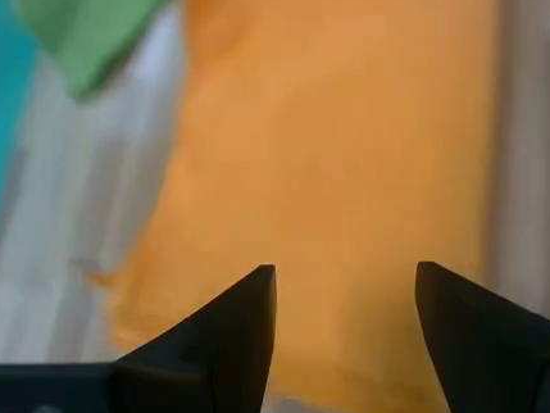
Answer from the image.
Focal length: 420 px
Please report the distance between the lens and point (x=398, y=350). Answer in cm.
13.6 centimeters

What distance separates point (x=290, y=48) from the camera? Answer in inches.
8.0 inches

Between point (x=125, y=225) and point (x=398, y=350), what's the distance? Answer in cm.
17.0 centimeters

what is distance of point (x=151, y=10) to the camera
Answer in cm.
29.3 centimeters

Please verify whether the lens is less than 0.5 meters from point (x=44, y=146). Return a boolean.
true

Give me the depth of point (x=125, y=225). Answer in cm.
24.3 centimeters

